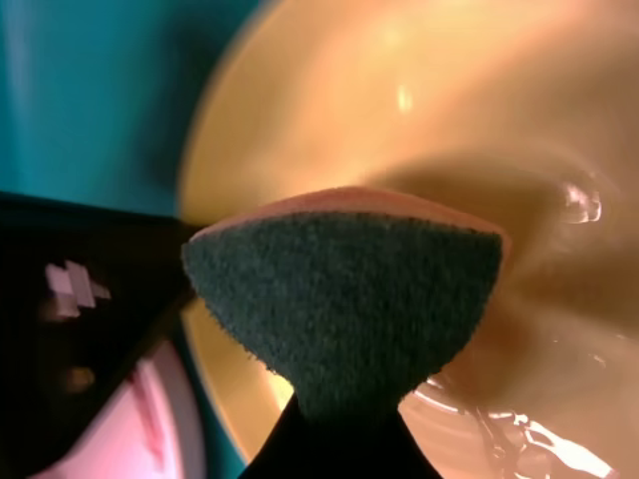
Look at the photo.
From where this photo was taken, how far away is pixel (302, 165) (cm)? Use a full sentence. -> The camera sees pixel (302, 165) at a depth of 13.8 centimeters.
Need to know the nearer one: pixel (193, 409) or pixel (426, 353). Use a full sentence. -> Checking pixel (193, 409) against pixel (426, 353), the one with less depth is pixel (426, 353).
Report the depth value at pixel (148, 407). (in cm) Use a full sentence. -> As far as I can tell, pixel (148, 407) is 20.3 centimeters from the camera.
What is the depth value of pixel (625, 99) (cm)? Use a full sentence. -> The z-distance from the camera to pixel (625, 99) is 8.6 centimeters.
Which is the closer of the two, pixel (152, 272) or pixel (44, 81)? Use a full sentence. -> Comparing pixel (152, 272) with pixel (44, 81), the nearer to the camera is pixel (152, 272).
